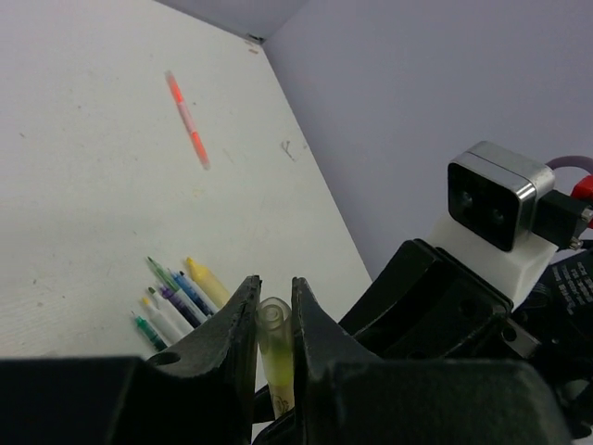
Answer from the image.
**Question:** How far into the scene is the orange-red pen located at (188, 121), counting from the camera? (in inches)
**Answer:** I'd say 19.6 inches.

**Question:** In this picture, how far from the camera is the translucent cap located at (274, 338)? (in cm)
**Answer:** It's roughly 12.6 centimetres from the lens.

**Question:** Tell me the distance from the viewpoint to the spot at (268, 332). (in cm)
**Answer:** 12.5 centimetres from the camera.

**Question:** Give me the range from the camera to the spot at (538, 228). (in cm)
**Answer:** Around 16.4 centimetres.

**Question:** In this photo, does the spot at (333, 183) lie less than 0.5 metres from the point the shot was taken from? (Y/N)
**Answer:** N.

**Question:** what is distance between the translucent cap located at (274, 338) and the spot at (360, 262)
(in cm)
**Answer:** approx 61.9 centimetres

